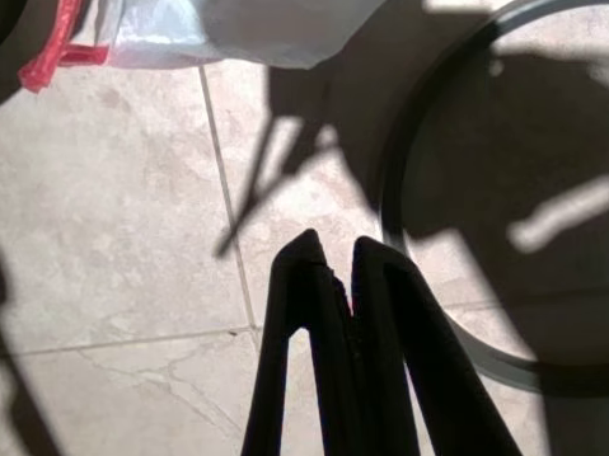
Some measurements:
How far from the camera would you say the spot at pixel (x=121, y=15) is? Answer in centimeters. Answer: In camera coordinates, the spot at pixel (x=121, y=15) has a depth of 32 centimeters.
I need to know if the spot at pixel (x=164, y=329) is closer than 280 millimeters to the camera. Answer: No.
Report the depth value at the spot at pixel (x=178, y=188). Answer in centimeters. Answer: The distance from the camera to the spot at pixel (x=178, y=188) is 53 centimeters.
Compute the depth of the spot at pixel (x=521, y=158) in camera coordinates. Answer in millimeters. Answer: Relative to the camera, the spot at pixel (x=521, y=158) sits at a depth of 505 millimeters.
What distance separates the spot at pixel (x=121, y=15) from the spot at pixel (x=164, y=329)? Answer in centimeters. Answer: In the real scene, the spot at pixel (x=121, y=15) and the spot at pixel (x=164, y=329) are separated by 29 centimeters, point to point.
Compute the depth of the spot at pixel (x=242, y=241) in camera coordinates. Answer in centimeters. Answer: The distance from the camera to the spot at pixel (x=242, y=241) is 54 centimeters.
